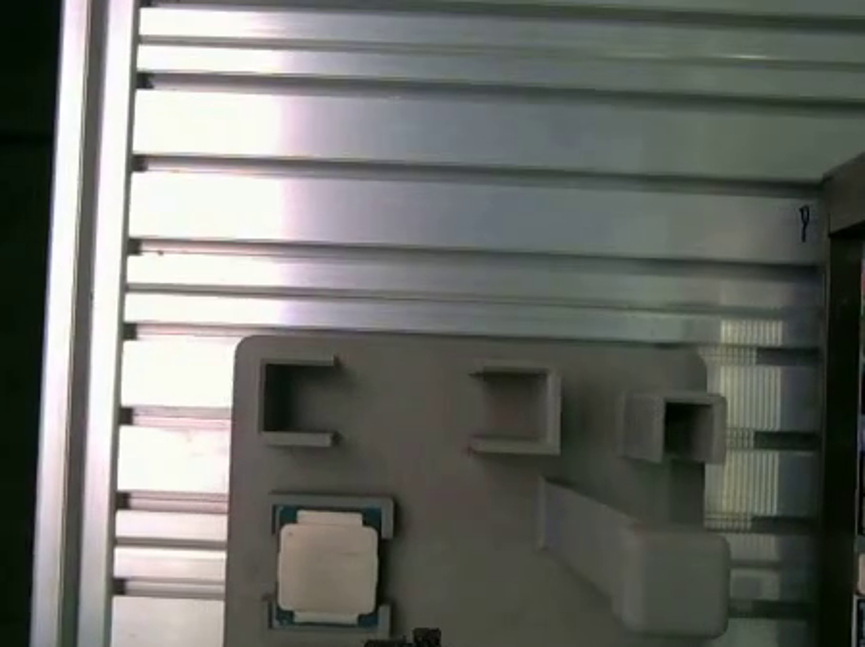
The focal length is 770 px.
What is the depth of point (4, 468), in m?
1.208
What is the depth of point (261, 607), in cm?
34.1
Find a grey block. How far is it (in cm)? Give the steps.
Location: (661, 572)
Edges: (615, 613), (644, 523)
Apparent size = √((644 − 615)² + (613 − 523)²) = 95 px
Real size ≈ 2.8 cm
Distance from the camera = focal length × real size / apparent size = 770 × 2.8 / 95 = 22.7 cm
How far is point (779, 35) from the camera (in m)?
0.362
